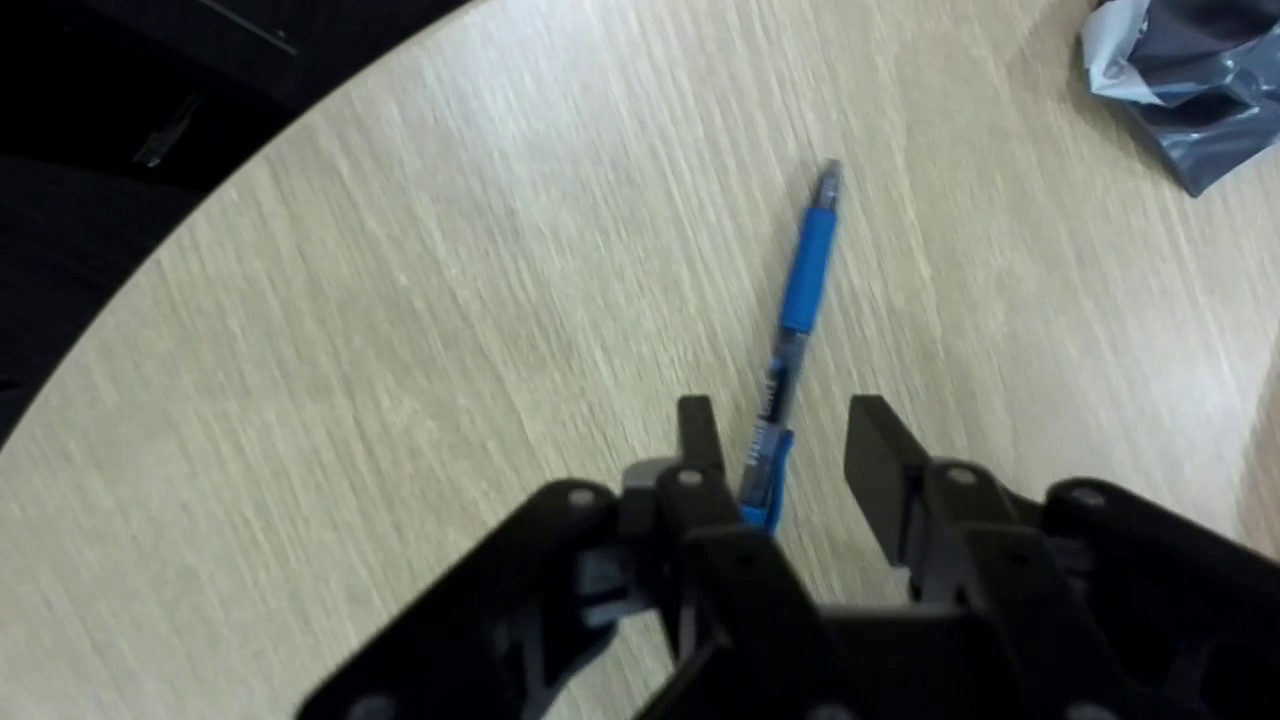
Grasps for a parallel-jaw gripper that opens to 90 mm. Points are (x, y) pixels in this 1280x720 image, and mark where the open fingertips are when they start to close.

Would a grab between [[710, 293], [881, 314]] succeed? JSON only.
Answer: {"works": true}

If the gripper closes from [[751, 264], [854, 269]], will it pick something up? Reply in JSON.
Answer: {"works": true}

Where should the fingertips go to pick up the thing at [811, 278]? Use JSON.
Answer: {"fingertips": [[738, 329], [838, 346]]}

